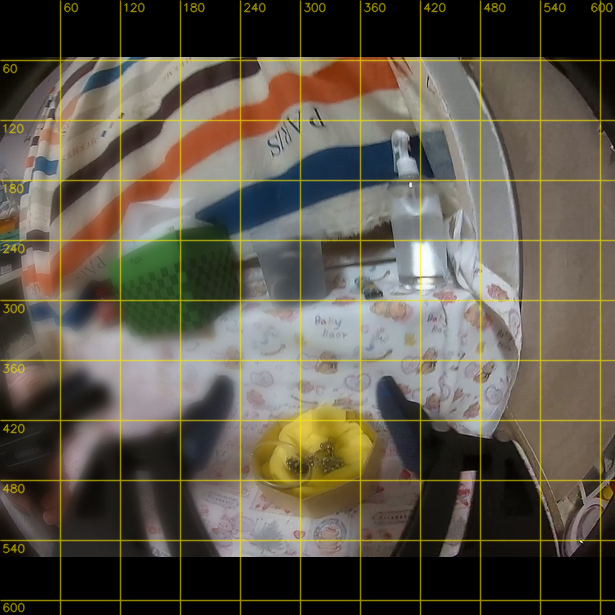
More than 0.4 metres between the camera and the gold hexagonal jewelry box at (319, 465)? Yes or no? No.
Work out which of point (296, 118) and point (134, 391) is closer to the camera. point (296, 118)
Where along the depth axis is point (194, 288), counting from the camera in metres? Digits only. 0.273
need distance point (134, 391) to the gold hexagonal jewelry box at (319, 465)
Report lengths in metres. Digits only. 0.460
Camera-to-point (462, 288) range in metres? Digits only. 0.234
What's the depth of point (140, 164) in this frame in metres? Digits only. 0.308
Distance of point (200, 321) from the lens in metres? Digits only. 0.282
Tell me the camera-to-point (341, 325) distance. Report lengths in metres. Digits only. 0.265
